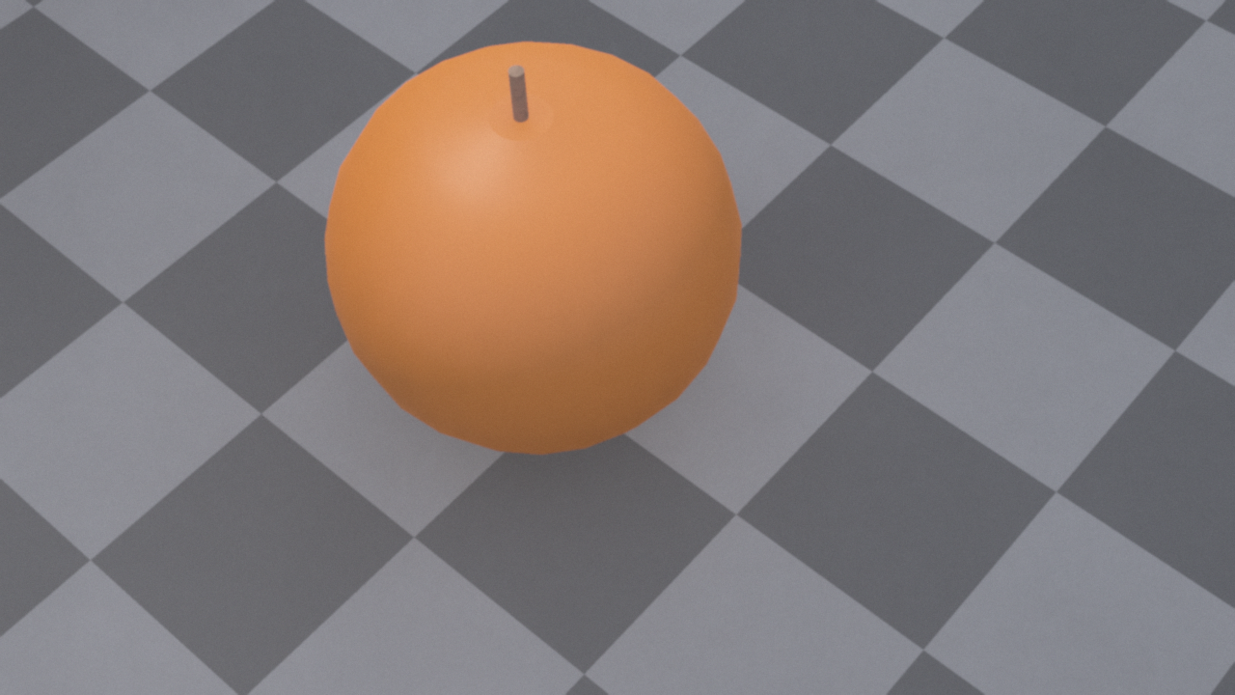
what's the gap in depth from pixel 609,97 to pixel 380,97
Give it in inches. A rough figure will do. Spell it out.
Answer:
four inches
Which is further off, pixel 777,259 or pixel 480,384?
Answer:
pixel 777,259
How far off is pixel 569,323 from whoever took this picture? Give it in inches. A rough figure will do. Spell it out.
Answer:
eleven inches
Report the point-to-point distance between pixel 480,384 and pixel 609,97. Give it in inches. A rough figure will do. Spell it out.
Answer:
two inches
